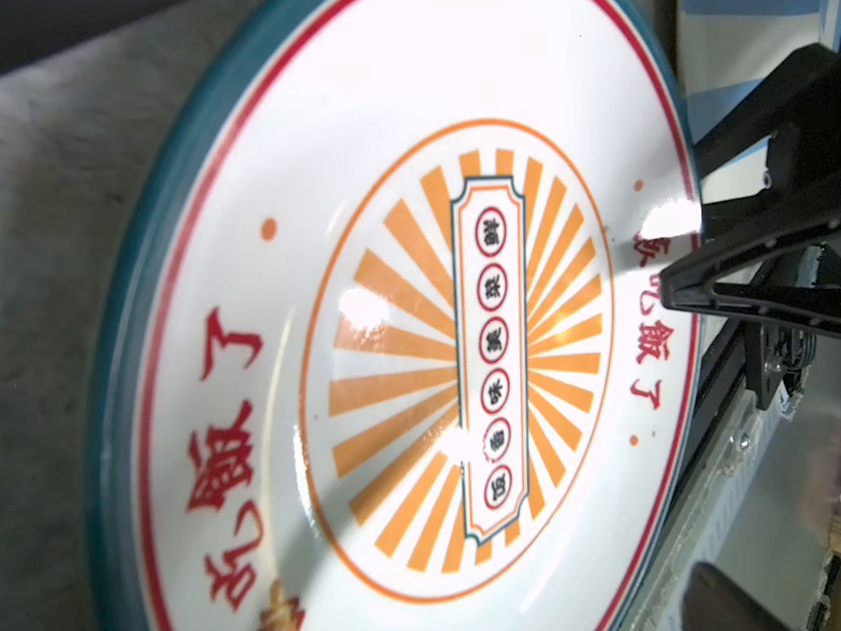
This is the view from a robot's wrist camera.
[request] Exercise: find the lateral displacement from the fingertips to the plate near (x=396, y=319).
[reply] Left by 0.011 meters.
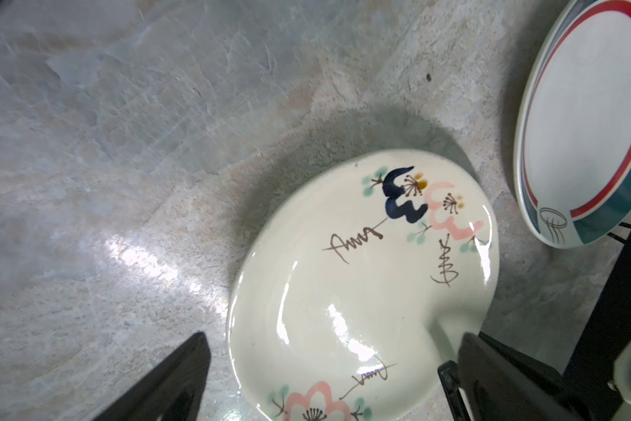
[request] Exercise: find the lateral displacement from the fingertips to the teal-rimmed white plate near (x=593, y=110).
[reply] Right by 0.228 meters.
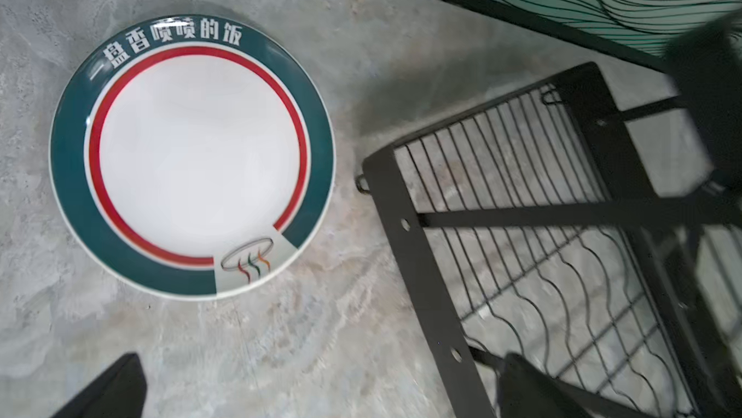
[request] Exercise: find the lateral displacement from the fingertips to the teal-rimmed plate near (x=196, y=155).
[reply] Left by 0.098 meters.
